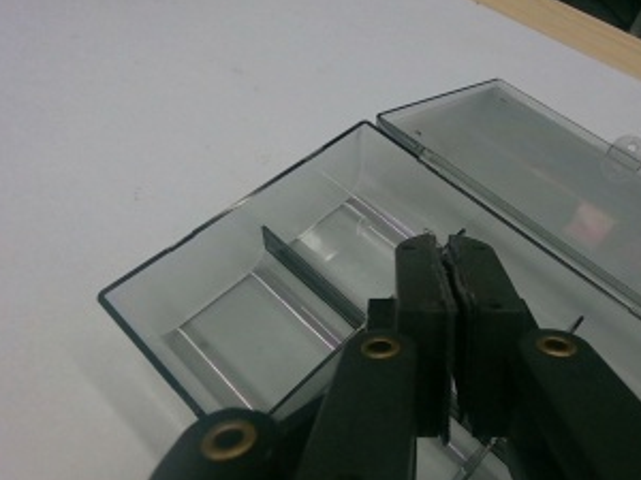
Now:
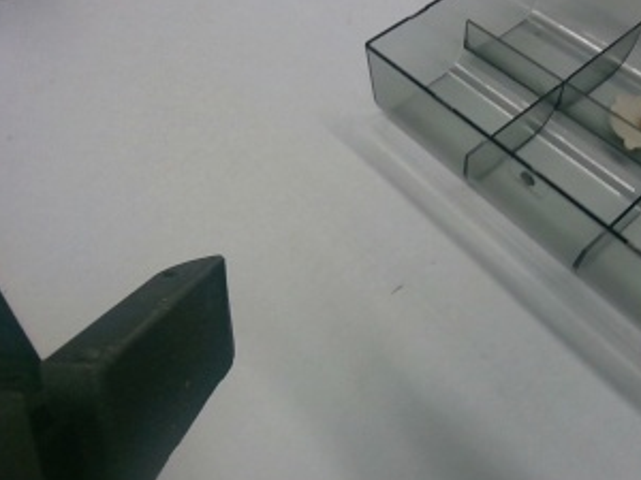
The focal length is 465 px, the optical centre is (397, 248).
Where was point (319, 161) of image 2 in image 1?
[54, 418]
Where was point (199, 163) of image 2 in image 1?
out of view
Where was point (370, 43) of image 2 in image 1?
[104, 294]
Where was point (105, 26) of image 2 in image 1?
out of view
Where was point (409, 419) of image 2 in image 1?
out of view
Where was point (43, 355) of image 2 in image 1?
out of view
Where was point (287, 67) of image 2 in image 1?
[37, 265]
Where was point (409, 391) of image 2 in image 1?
out of view
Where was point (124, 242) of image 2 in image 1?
out of view
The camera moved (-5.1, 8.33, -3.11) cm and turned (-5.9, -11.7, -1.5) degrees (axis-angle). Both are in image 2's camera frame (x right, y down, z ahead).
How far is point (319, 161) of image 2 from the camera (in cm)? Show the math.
Same point in image 1: (54, 418)
Lens distortion: small
Without the rotation = (54, 418) rotated by (5.9, 11.7, 1.5) degrees = (187, 343)
Disparity in y = 343 - 161 = 182 px
Pixels from centre = 343 - 248 = 95 px
Depth = (focal length * move down - pixels from centre * move ahead) / disparity = (465 * 8.33 - 95 * (-3.11)) / 182 = (3873.45 - (-295.45)) / 182 = 4168.9 / 182 = 22.9 cm
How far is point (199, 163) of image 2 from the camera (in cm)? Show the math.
Same point in image 1: out of view, so can't triangulate
Depth ~ 22.9 cm
